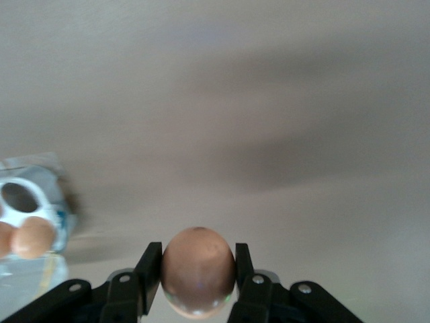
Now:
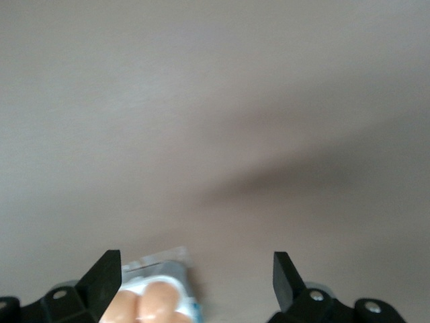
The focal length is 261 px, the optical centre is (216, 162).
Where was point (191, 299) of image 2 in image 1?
[56, 206]
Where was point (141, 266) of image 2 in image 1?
[5, 168]
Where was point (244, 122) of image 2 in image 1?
[121, 14]
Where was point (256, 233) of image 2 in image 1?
[133, 149]
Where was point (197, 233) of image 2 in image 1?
[68, 139]
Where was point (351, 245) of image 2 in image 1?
[230, 174]
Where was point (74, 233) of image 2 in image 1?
out of view
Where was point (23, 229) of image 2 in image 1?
out of view
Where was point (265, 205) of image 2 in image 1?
[143, 119]
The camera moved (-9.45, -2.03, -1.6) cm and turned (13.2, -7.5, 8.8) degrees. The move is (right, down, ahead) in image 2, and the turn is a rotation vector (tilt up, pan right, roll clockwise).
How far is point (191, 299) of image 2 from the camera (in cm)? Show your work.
Match in image 1: (56, 206)
Lens distortion: small
Without the rotation = (56, 206) rotated by (-13.2, 7.5, -8.8) degrees = (103, 288)
Parallax in x = 103 - 191 = -88 px
Pixels from centre = 103 - 216 = -113 px
Depth = (focal length * move right - pixels from centre * move ahead) / parallax = (261 * (-9.45) - (-113) * (-1.6)) / (-88) = (-2466.45 - 180.8) / (-88) = -2647.25 / (-88) = 30.1 cm
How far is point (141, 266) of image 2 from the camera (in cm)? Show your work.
Match in image 1: (5, 168)
Lens distortion: small
Without the rotation = (5, 168) rotated by (-13.2, 7.5, -8.8) degrees = (56, 255)
Parallax in x = 56 - 141 = -85 px
Pixels from centre = 56 - 216 = -160 px
Depth = (focal length * move right - pixels from centre * move ahead) / parallax = (261 * (-9.45) - (-160) * (-1.6)) / (-85) = (-2466.45 - 256) / (-85) = -2722.45 / (-85) = 32.0 cm
